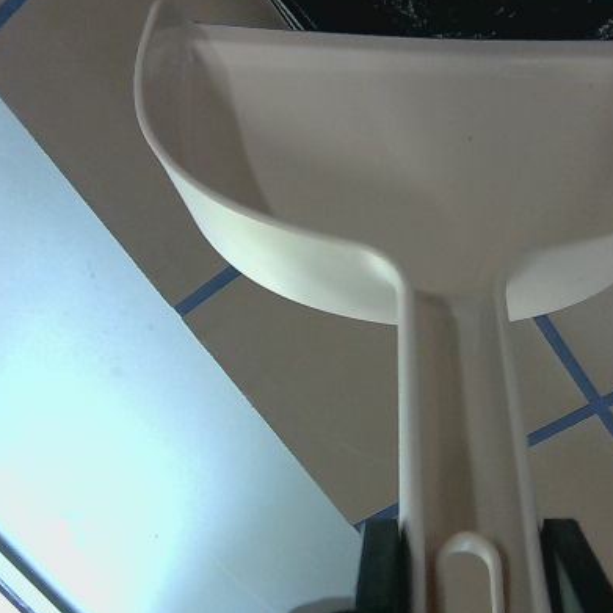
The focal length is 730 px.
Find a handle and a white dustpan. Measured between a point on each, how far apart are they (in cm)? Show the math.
Handle: at (464, 466), depth ~ 15.7 cm
White dustpan: at (444, 188), depth ~ 27.9 cm
Difference across the image ~ 8.0 cm
Depth difference = 27.9 - 15.7 = 12.2 cm
Straight-line distance = sqrt(difference across the image**2 + depth difference**2) = sqrt(8.0**2 + 12.2**2) = 14.6 cm
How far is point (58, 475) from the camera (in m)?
1.675
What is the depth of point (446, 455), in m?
0.159
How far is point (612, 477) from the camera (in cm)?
56.3
